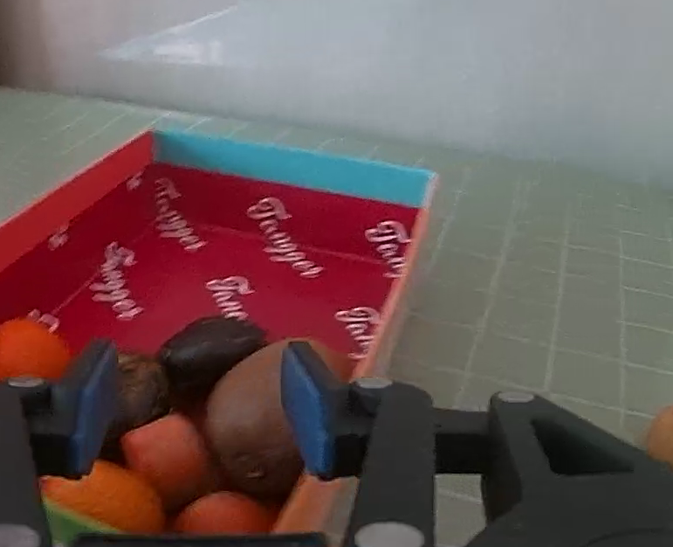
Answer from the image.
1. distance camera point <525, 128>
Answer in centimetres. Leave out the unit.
49
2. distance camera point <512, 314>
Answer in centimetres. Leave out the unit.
33
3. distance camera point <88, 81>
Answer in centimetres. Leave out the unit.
63
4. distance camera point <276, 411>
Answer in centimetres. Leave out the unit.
21
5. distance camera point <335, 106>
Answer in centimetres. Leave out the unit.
54
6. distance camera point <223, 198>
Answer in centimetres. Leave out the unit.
37
